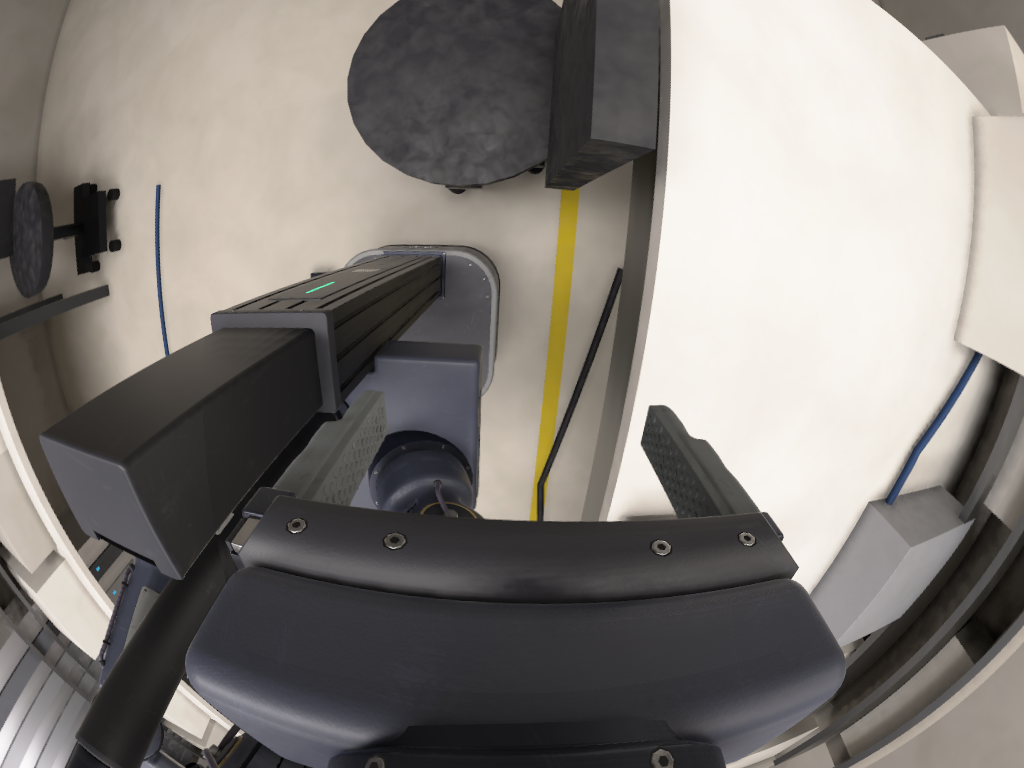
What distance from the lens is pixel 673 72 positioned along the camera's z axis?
358mm

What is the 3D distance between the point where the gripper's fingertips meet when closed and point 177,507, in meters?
0.216

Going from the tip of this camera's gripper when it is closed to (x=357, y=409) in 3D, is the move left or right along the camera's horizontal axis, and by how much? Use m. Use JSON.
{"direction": "left", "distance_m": 0.060}

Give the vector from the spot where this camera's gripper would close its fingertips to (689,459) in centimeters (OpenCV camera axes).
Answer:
(5.7, 1.0, -4.2)

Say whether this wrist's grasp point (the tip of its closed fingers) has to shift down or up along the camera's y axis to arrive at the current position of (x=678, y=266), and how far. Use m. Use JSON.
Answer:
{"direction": "up", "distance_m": 0.166}

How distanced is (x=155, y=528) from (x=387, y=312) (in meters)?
0.471

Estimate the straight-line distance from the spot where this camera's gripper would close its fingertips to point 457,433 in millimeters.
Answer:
412

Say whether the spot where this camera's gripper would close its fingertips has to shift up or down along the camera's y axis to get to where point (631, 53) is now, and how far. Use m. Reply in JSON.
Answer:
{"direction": "up", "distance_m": 0.313}

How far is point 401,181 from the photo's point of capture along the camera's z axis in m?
1.159

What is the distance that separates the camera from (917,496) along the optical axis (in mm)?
629

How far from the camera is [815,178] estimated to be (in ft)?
1.306

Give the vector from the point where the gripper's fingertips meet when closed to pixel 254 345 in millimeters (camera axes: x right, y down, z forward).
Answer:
(-240, -50, 146)

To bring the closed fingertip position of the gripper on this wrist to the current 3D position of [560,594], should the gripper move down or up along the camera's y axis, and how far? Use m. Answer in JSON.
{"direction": "down", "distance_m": 0.020}

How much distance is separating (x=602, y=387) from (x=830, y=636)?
143.8 cm

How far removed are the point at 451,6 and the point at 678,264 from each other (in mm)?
730

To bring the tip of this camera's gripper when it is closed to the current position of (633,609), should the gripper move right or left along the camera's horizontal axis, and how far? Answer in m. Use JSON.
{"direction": "right", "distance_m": 0.017}

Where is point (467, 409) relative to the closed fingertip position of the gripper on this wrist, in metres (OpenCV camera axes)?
(-0.064, 0.021, 0.385)

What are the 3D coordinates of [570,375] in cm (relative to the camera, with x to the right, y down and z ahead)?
(21.4, -3.1, 143.3)

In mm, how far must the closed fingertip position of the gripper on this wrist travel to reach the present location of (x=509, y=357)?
1247

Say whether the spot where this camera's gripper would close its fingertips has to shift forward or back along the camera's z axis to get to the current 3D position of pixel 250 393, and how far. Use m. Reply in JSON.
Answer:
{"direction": "forward", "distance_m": 0.097}
